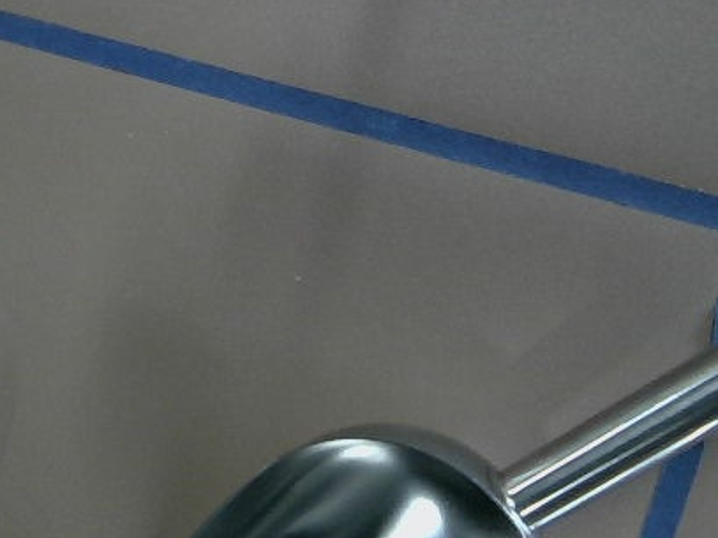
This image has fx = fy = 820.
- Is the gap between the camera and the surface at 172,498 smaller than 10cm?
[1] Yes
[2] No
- 2
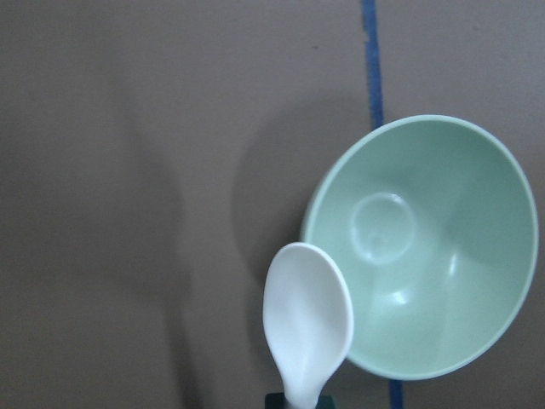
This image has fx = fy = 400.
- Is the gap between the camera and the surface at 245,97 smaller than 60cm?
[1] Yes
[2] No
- 1
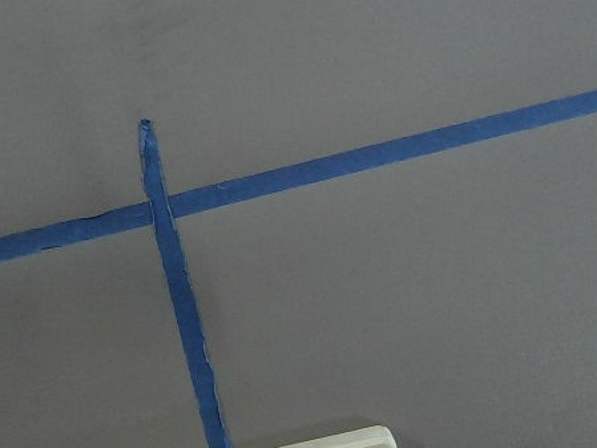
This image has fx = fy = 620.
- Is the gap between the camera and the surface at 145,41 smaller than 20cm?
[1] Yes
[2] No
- 2
